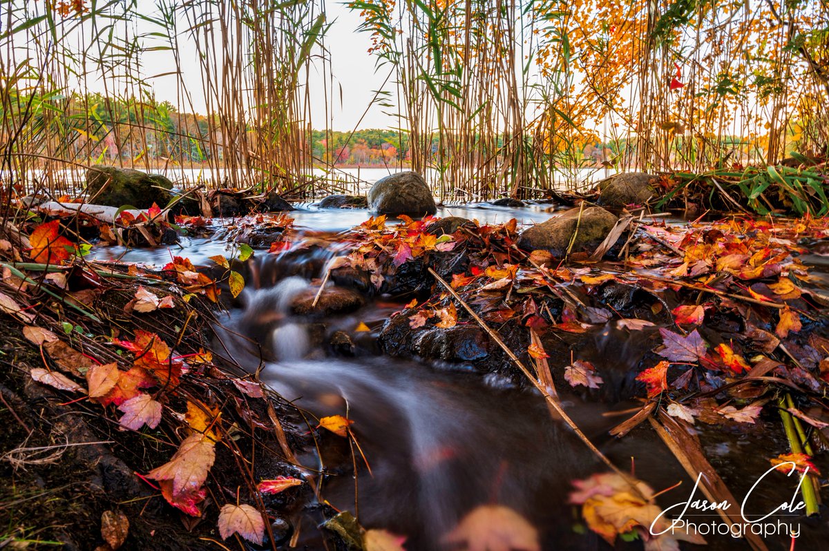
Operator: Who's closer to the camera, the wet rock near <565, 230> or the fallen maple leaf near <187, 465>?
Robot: the fallen maple leaf
